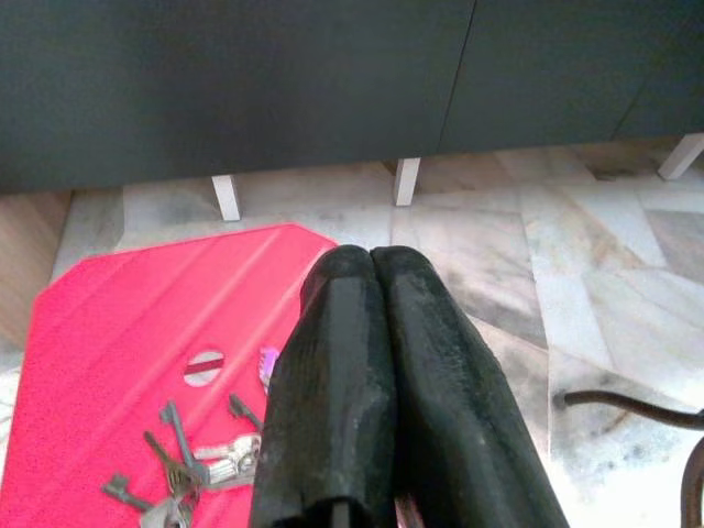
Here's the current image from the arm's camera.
what depth is the keys seen at (182, 468) at
Give it in cm. Just the number. Not visible? Then just say "NOT_FOUND". Answer: 29.1
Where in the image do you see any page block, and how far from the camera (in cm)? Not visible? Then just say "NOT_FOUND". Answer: NOT_FOUND
